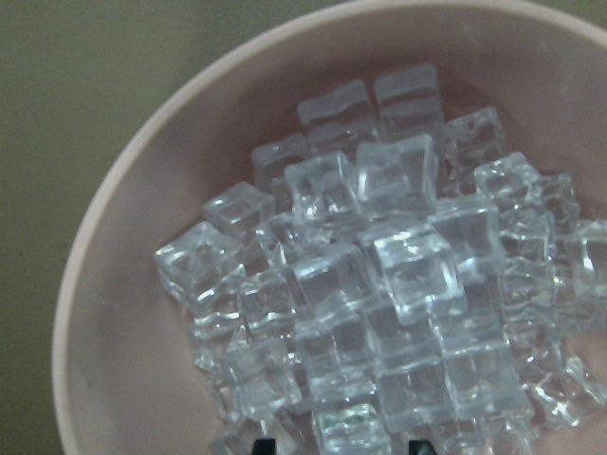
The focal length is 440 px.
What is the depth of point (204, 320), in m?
0.17
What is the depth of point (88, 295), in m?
0.12
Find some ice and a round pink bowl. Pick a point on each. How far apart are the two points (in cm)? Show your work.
Ice: at (338, 118), depth ≈ 15.0 cm
Round pink bowl: at (129, 393), depth ≈ 14.3 cm
Offset in the image plane ≈ 11.5 cm
Depth offset = 15.0 - 14.3 = 0.7 cm
Straight-line distance = √(offset in the image plane² + depth offset²) = √(11.5² + 0.7²) = 11.5 cm
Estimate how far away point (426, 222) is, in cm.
14.8
